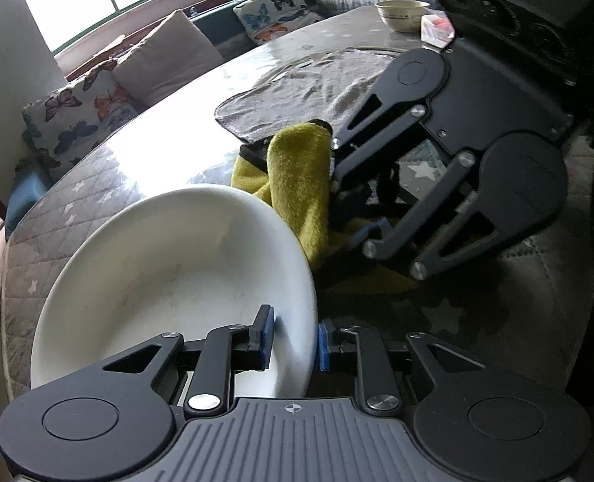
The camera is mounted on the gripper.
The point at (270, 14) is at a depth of 1.679 m.
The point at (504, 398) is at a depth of 0.052 m.
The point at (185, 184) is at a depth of 0.312 m.
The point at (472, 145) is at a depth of 0.119 m.
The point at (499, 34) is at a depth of 0.091 m.
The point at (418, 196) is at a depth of 0.228 m.
